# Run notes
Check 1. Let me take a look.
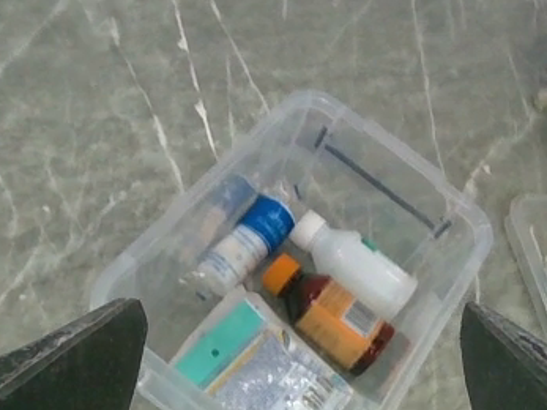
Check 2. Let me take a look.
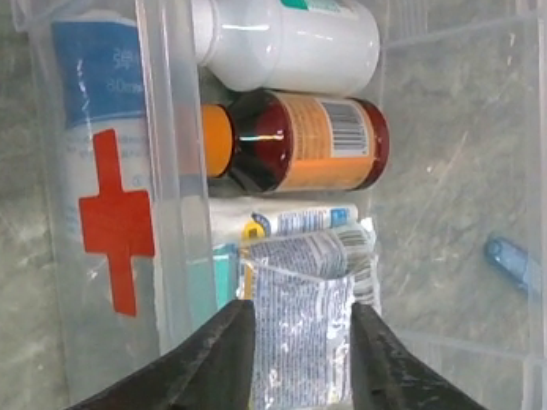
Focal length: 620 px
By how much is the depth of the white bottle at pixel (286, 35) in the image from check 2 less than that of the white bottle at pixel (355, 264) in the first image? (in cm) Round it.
20 centimeters

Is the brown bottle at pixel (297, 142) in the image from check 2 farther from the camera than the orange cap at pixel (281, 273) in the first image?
no

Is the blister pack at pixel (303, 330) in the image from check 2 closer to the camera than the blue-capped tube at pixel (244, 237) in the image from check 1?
yes

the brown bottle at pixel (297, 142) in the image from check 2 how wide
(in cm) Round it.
roughly 4 centimeters

